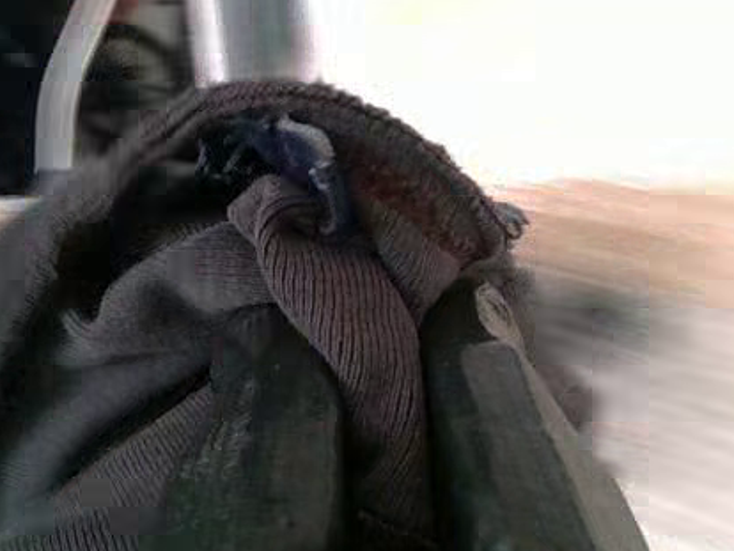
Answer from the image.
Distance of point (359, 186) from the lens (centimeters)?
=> 8.1 cm
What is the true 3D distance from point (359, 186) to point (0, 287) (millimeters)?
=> 55 mm
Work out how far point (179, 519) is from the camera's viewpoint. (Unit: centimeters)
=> 5.7 cm
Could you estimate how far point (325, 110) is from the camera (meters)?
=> 0.080 m
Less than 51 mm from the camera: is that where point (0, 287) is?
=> no
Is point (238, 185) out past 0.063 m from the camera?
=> yes
